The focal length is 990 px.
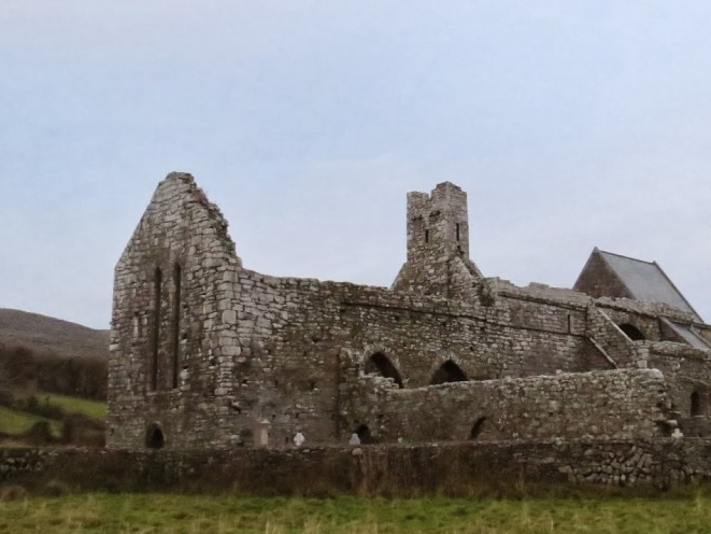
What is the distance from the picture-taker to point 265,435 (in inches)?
885

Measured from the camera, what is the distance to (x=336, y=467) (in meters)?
16.9

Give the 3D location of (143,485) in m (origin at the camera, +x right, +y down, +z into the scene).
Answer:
(-3.77, 3.90, 18.22)

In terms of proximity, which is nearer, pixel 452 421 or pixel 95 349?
pixel 452 421

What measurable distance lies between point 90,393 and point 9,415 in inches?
325

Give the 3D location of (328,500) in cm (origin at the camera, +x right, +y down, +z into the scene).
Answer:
(-43, 377, 1625)

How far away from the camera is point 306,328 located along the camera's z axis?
23.8 meters

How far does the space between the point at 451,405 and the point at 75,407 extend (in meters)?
21.6

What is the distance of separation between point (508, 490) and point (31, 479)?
29.4 feet

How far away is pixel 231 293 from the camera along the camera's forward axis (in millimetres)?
22778

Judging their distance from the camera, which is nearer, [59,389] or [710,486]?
[710,486]

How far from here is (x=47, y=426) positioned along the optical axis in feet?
110

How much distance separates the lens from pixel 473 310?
89.6ft

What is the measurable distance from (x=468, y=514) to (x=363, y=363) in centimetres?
998

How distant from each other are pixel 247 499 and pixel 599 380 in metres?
7.55

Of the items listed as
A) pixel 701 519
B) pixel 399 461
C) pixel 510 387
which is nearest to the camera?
pixel 701 519

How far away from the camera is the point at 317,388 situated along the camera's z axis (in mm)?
23839

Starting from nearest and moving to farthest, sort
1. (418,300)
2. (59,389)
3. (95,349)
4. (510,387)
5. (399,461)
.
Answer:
1. (399,461)
2. (510,387)
3. (418,300)
4. (59,389)
5. (95,349)

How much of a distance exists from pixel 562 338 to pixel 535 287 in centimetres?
221

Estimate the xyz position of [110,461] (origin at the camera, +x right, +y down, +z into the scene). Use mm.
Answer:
(-4443, 3533, 18560)

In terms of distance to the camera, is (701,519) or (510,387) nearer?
(701,519)

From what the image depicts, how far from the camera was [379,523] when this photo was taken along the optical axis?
14.2 m

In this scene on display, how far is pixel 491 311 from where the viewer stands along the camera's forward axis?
91.3 ft
